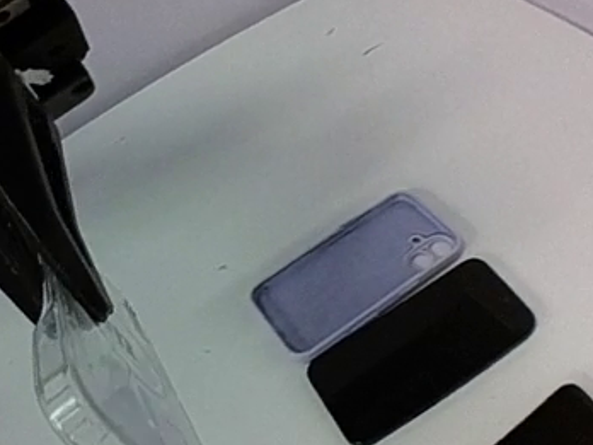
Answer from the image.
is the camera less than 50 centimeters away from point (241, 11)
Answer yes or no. no
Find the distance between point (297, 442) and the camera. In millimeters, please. 352 millimeters
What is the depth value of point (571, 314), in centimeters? 36.7 centimeters
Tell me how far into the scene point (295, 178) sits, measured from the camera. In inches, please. 19.7 inches
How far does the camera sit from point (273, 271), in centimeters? 44.1 centimeters
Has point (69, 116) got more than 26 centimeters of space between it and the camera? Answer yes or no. yes
